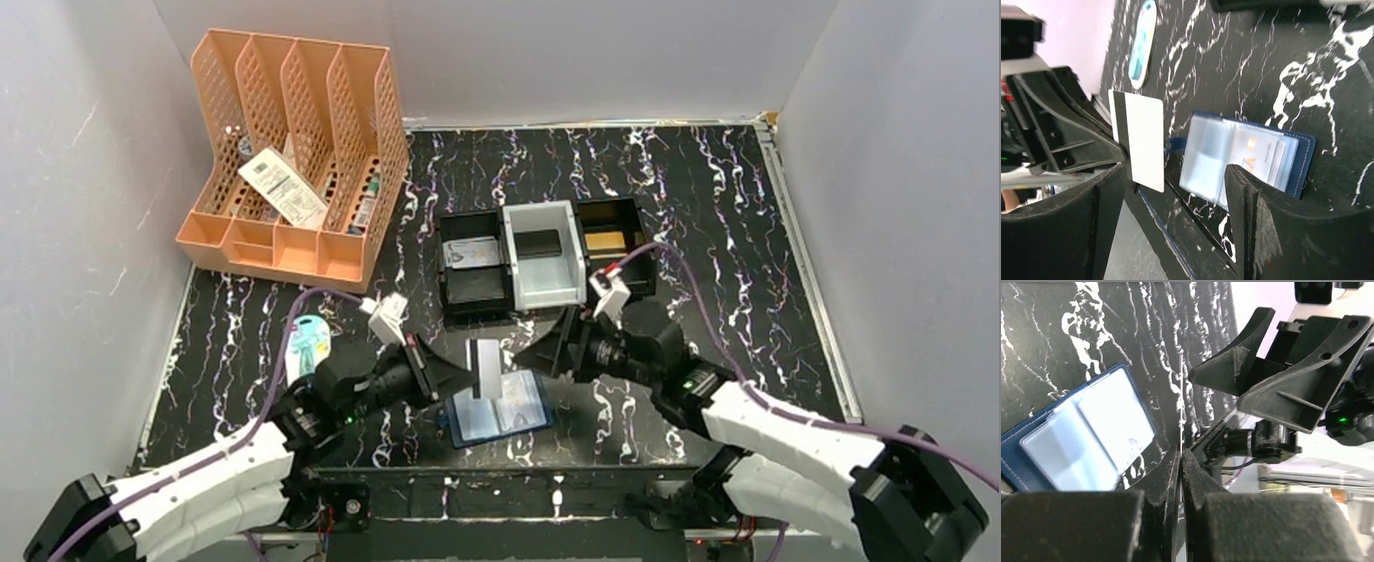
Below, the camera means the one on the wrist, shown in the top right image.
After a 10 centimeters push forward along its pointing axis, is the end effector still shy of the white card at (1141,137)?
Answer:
No
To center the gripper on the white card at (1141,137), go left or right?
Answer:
Left
